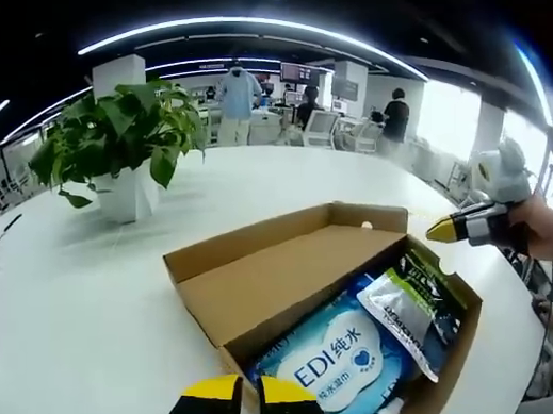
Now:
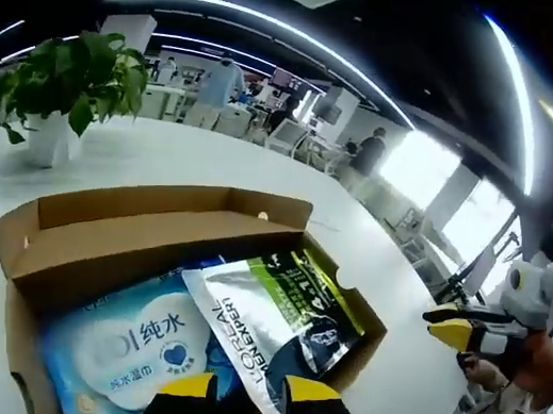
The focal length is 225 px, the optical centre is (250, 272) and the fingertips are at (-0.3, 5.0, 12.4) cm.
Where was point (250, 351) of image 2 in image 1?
[411, 340]
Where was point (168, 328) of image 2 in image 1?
[351, 340]
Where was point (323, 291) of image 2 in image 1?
[434, 280]
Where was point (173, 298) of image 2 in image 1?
[346, 317]
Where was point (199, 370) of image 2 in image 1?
[379, 364]
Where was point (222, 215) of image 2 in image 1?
[333, 232]
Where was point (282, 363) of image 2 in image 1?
[430, 342]
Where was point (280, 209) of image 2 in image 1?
[380, 217]
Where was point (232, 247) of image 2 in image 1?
[371, 263]
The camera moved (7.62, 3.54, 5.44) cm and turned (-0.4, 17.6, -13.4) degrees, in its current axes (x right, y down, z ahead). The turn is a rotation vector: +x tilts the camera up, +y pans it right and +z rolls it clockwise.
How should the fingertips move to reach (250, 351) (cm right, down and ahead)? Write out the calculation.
Match in image 1: (411, 340)
Lens distortion: too large to triangulate
Depth ≈ 14.5 cm
Right of the camera ≈ 0.0 cm
Down from the camera ≈ 5.4 cm
From the fingertips = (right, down, depth) − fingertips = (0.0, 5.4, 14.5) − (-0.3, 5.0, 12.4) = (0.3, 0.4, 2.1) cm
Between the fingers? no
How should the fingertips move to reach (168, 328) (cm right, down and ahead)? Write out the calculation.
Match in image 1: (351, 340)
Lens distortion: too large to triangulate
Depth ≈ 15.3 cm
Right of the camera ≈ -5.9 cm
Down from the camera ≈ 4.1 cm
From the fingertips = (right, down, depth) − fingertips = (-5.9, 4.1, 15.3) − (-0.3, 5.0, 12.4) = (-5.6, -0.9, 2.9) cm
Between the fingers? no
